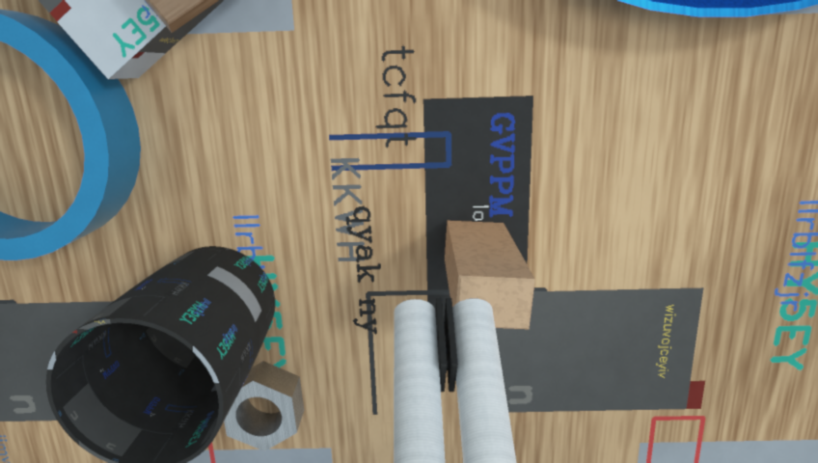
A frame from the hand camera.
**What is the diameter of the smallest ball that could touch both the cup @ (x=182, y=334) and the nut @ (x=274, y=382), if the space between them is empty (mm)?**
9 mm.

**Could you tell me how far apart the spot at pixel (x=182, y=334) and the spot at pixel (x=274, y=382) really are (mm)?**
84 mm.

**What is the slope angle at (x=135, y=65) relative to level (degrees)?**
90°.

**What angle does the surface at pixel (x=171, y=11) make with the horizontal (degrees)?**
23°.

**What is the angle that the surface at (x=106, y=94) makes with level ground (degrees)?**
90°.

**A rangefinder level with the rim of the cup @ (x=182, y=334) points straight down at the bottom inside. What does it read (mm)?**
71 mm.

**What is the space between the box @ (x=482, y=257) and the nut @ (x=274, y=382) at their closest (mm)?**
90 mm.

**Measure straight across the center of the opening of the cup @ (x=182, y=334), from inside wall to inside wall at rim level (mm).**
53 mm.

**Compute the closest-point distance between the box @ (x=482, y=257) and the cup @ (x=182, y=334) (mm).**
75 mm.

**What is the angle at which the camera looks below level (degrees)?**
73°.

